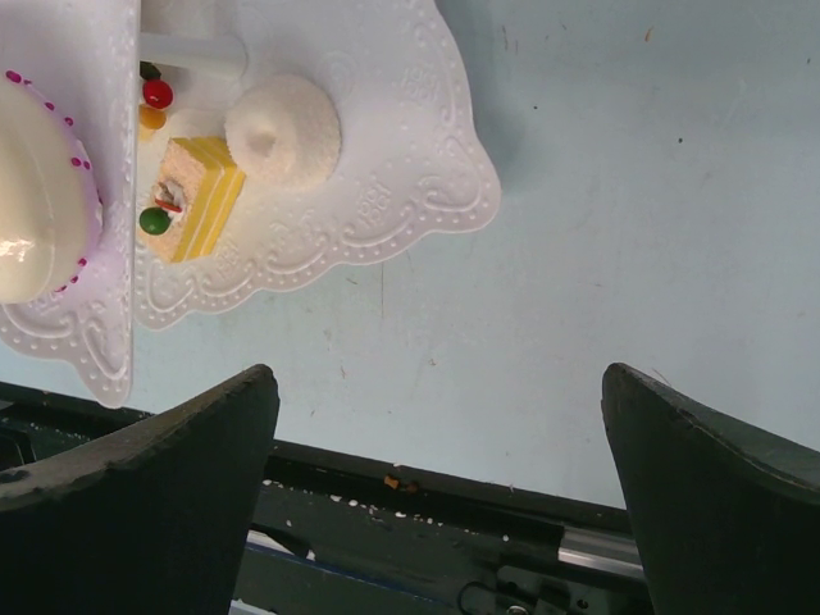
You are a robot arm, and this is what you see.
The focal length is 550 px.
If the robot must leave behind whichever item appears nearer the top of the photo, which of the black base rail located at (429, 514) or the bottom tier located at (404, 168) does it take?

The black base rail.

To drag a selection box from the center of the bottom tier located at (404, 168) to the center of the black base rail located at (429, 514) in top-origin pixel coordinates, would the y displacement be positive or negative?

Positive.

